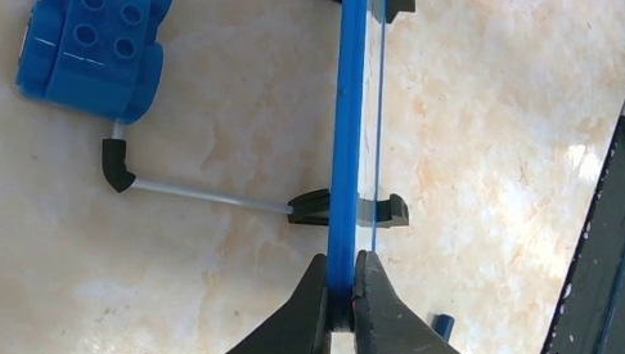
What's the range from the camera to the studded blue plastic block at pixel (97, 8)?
~24.3 cm

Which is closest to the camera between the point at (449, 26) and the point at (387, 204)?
the point at (387, 204)

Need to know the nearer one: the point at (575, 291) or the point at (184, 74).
the point at (184, 74)

